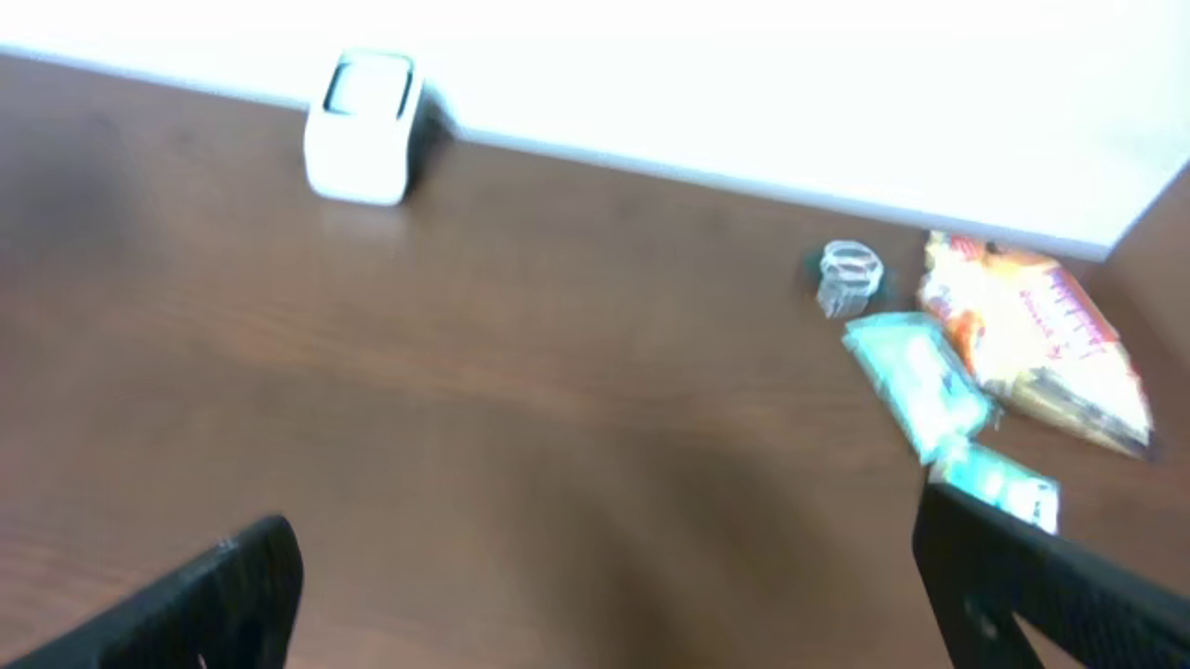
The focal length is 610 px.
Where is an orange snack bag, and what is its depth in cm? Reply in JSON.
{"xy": [1034, 341], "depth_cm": 50.6}
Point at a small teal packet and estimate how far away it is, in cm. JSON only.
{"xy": [973, 467], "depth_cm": 41.2}
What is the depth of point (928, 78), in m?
0.57
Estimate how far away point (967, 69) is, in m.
0.57
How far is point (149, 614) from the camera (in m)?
0.07
